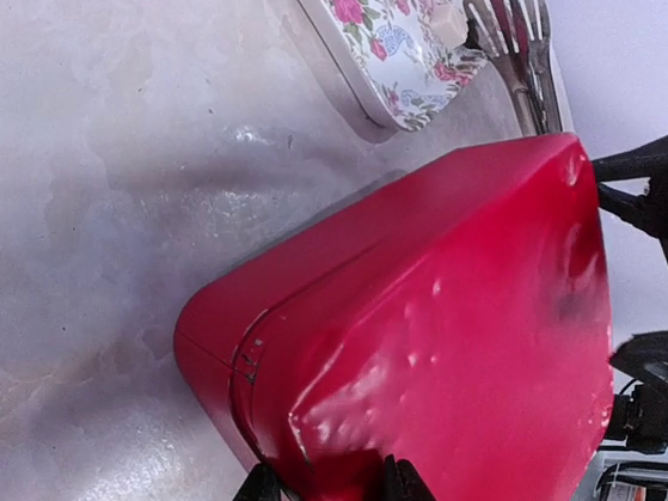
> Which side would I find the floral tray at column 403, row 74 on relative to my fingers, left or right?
right
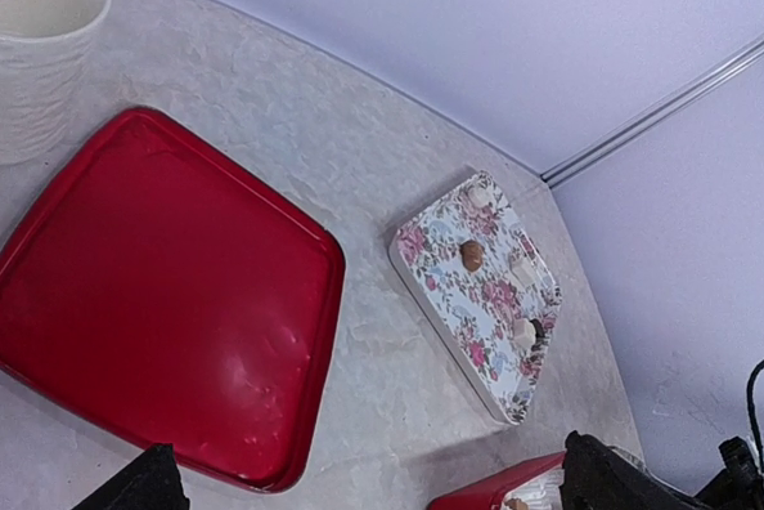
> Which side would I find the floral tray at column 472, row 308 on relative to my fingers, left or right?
right
